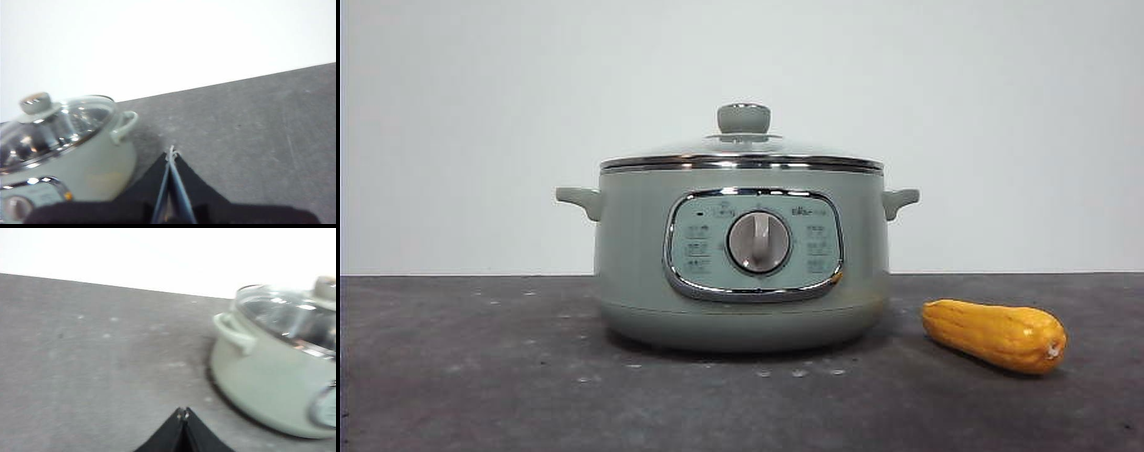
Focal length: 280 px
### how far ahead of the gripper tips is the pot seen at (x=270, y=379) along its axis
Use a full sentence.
Along the tool axis, the pot seen at (x=270, y=379) sits beyond the tool tip by 19.8 cm.

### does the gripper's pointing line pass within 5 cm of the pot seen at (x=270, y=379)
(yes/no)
No.

